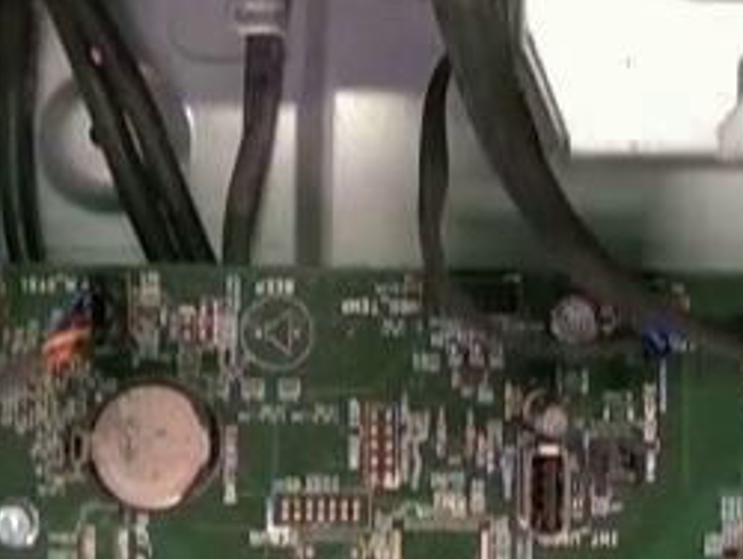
Operator: Camera-frame coordinates of the round coin battery (x right, y down, z forward), in mm?
Robot: -40, 33, 195
